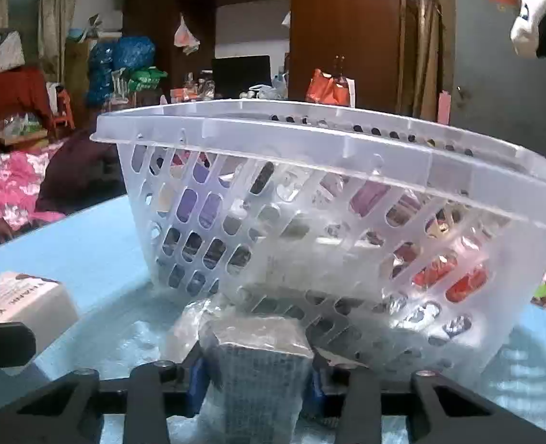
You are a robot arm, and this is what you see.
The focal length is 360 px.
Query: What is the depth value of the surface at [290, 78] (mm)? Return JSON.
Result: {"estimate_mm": 2368}
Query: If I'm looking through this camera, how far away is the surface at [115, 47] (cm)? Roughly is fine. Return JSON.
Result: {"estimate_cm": 274}
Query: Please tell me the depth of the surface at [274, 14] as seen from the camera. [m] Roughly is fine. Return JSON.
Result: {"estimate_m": 2.73}
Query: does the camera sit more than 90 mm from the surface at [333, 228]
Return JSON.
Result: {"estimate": true}
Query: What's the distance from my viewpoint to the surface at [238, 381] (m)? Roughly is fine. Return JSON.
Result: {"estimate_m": 0.11}
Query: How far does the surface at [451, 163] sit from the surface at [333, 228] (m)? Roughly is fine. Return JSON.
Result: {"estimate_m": 0.06}
